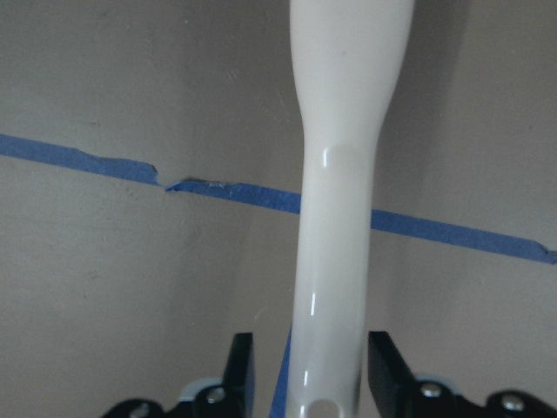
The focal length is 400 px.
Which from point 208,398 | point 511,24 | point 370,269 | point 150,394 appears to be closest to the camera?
point 208,398

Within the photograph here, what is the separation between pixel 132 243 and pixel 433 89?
15.9cm

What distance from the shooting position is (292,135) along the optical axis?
183 millimetres

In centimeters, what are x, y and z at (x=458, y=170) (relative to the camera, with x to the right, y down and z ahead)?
(8.2, -1.8, 18.5)

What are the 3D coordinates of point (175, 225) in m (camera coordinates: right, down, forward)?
(-0.051, 0.008, 0.198)

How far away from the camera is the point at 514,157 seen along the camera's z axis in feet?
0.597

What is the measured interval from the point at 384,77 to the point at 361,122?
0.053 ft

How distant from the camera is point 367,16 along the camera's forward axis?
0.121m

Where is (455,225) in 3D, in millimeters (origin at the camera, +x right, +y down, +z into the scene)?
(84, 7, 193)

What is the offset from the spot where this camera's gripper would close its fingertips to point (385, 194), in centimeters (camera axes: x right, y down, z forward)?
(3.8, -6.5, 2.9)

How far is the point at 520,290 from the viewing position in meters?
0.201

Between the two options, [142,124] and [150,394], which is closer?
[142,124]

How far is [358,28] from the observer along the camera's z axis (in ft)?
0.398

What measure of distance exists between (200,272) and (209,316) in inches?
1.01

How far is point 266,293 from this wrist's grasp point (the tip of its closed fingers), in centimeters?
5.3

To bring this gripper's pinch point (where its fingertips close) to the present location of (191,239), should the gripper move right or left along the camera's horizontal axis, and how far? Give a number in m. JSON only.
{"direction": "left", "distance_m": 0.056}

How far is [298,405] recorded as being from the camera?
0.423 ft

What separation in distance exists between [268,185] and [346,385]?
95mm

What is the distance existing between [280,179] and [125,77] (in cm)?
8.2

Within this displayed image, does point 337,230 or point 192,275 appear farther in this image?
point 192,275

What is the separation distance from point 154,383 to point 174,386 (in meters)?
0.011

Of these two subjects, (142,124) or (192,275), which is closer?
(142,124)

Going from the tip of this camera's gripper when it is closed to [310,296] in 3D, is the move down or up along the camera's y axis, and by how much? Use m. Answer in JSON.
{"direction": "up", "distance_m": 0.030}

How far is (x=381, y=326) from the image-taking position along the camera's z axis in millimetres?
210

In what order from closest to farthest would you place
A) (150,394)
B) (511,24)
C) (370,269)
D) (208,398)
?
1. (208,398)
2. (511,24)
3. (370,269)
4. (150,394)

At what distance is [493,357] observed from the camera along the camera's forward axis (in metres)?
0.213

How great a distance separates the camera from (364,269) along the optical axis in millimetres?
134
